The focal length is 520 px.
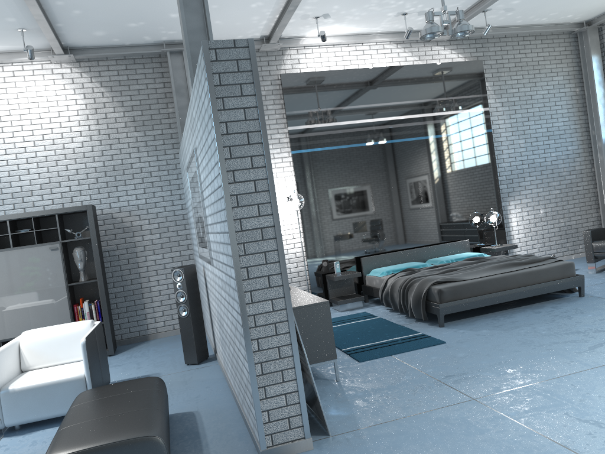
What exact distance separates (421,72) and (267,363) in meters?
6.40

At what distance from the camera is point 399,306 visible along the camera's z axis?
20.9 ft

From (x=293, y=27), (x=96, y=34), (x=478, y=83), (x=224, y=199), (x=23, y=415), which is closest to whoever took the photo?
(x=224, y=199)

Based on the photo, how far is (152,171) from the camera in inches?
287

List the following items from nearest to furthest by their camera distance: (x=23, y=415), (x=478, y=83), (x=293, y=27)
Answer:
(x=23, y=415), (x=293, y=27), (x=478, y=83)

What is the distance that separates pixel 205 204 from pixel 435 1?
4.65 meters

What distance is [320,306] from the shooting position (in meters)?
4.33

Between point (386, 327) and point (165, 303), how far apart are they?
10.4ft

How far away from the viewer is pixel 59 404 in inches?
168

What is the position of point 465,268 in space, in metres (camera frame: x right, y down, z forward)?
(2.01, 0.51, 6.45)

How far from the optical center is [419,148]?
820 cm

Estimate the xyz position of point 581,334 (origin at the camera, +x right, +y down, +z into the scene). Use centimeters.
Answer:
(251, 96, 471)

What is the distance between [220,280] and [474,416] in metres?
2.06

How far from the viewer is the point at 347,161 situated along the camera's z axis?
7.89 m

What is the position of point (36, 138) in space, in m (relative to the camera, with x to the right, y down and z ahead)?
(-3.51, -1.17, 6.93)

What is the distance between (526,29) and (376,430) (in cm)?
774

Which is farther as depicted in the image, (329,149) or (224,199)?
(329,149)

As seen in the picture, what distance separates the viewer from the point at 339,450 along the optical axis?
3110mm

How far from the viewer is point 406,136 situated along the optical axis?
26.7 ft

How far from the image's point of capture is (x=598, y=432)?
2888mm

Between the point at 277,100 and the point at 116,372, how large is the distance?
14.3ft

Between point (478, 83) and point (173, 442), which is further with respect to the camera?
point (478, 83)

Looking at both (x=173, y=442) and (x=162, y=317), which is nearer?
(x=173, y=442)
